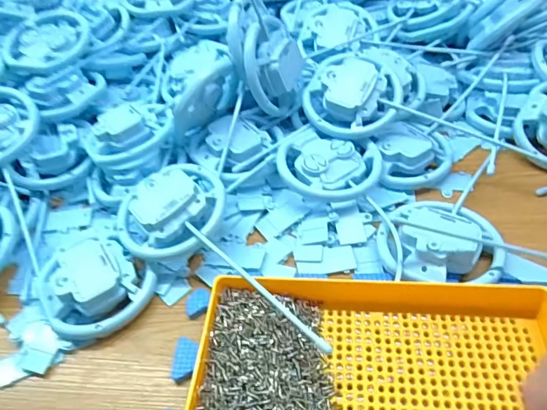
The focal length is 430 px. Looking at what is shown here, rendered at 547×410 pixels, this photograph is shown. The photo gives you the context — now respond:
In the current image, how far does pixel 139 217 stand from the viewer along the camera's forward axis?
0.382m

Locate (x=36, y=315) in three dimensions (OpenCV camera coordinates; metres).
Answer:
(-0.211, 0.098, 0.380)

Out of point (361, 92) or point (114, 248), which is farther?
point (361, 92)

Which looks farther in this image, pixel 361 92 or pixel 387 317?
pixel 361 92

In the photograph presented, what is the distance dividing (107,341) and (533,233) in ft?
1.297

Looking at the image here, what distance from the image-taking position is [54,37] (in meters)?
0.537

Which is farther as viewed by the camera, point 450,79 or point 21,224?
point 450,79

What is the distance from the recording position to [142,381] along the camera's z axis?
33.2 centimetres

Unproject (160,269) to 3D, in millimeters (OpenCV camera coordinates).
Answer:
(-105, 60, 398)

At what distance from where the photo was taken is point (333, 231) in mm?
409

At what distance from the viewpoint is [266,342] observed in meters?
0.309

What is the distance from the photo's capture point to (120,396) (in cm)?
32.5

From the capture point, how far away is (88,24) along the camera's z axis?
58.0 cm

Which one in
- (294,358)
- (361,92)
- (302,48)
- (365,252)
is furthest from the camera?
(302,48)

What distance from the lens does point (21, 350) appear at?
357 millimetres

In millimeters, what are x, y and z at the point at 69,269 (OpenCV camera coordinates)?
(-179, 57, 374)

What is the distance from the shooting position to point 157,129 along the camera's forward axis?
1.509 feet

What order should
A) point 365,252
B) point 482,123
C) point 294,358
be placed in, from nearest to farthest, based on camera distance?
point 294,358 → point 365,252 → point 482,123

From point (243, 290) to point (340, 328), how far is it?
0.265ft

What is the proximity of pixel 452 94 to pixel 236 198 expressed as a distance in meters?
0.300

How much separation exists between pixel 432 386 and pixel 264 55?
13.47 inches

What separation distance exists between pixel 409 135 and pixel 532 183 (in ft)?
0.439

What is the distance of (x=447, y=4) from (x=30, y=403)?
625mm
